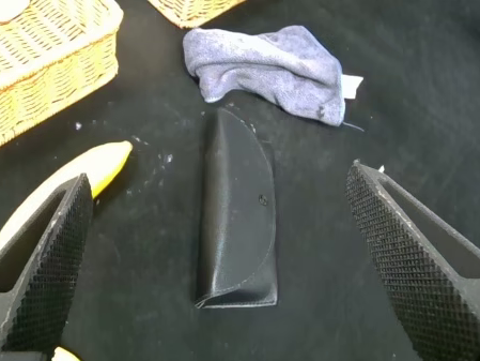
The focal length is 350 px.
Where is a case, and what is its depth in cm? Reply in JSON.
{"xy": [236, 231], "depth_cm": 27.5}
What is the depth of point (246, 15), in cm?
44.2
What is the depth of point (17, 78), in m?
0.258
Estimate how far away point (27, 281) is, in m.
0.075
